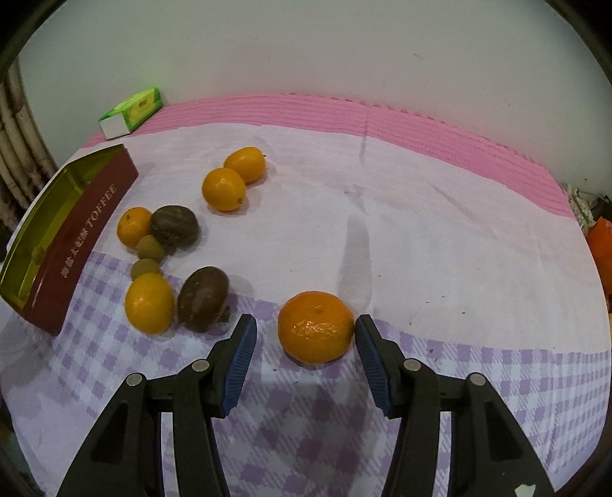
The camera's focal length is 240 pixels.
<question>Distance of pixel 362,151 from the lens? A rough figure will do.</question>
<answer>Depth: 25 centimeters.</answer>
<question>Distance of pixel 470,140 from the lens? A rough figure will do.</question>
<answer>Depth: 30 centimeters.</answer>
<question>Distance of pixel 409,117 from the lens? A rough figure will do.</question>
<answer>Depth: 32 centimeters.</answer>
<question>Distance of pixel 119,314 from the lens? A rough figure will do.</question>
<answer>Depth: 14 centimeters.</answer>
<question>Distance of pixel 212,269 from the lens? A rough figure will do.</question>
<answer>Depth: 13 centimeters.</answer>
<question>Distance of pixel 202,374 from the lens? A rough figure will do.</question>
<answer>Depth: 7 centimeters.</answer>
